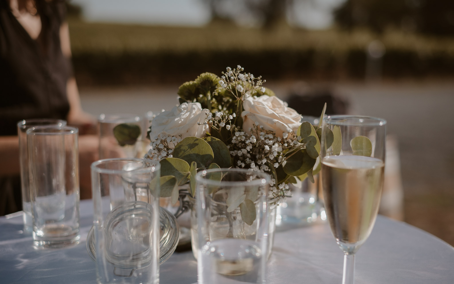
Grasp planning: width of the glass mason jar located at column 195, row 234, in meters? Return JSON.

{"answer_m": 0.100}

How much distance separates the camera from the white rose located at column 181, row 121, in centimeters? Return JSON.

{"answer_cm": 66.6}

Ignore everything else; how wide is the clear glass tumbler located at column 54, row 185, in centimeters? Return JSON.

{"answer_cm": 5.9}

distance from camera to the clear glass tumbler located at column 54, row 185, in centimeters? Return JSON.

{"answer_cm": 74.4}

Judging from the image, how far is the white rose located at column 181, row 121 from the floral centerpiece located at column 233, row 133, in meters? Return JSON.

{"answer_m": 0.065}

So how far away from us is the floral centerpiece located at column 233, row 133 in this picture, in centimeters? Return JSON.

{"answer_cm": 69.1}

